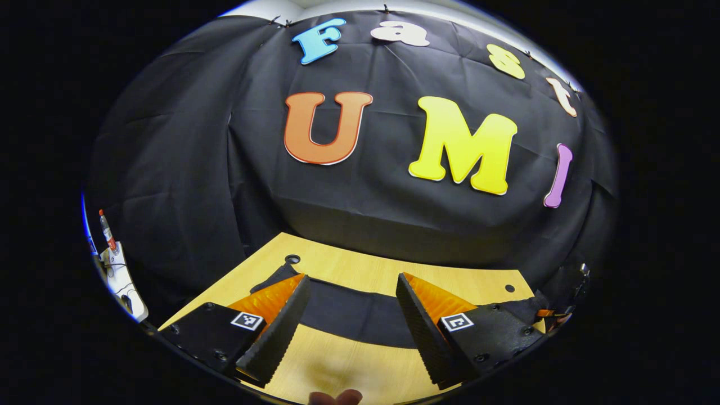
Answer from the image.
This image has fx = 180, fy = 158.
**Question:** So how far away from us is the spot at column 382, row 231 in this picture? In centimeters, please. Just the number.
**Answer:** 59.9

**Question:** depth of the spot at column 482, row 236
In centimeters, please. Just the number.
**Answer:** 52.9

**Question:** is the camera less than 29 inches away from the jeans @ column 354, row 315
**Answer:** yep

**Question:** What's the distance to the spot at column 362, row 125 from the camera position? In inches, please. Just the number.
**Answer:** 19.5

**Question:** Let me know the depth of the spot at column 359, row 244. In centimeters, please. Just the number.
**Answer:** 64.7

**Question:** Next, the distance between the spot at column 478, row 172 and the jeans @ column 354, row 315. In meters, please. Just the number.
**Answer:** 0.570

